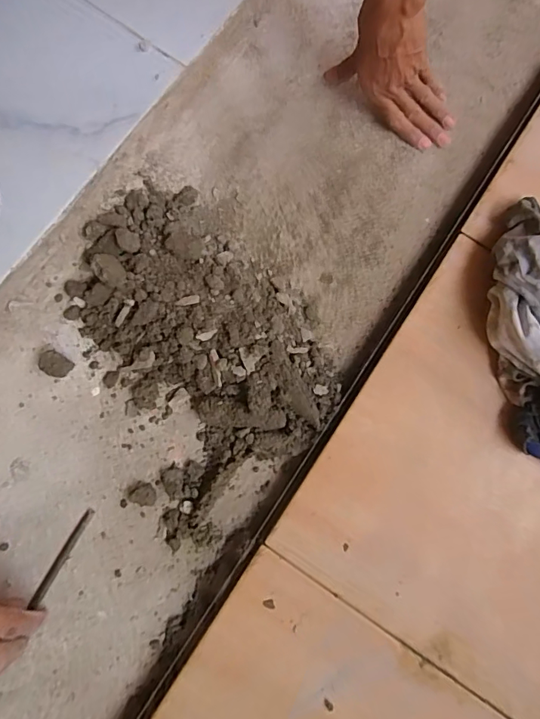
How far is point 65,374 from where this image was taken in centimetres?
51.7

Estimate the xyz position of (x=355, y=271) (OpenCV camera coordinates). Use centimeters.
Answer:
(10.4, -10.9, 54.5)

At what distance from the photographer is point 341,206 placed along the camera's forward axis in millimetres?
551

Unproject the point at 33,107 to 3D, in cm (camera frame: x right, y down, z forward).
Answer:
(-26.2, -28.3, 50.4)

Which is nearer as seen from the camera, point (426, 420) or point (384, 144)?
point (426, 420)

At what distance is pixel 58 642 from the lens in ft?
1.668

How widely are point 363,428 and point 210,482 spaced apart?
0.552 ft

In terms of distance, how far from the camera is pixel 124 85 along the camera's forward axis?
0.509 metres

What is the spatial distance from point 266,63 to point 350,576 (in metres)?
0.605

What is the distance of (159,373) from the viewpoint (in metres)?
0.522

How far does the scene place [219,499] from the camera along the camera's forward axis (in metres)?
0.518

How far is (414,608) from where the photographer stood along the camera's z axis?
1.583 feet

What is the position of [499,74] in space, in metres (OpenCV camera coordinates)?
(0.305, -0.380, 0.571)

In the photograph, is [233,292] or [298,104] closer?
[233,292]

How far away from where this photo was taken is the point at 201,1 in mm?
521

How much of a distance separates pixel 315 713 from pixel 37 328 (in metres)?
0.476

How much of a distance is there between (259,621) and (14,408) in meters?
0.337

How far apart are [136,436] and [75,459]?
0.068 m

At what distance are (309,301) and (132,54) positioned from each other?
353 mm

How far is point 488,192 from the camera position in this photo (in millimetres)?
524

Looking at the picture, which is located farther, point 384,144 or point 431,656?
point 384,144
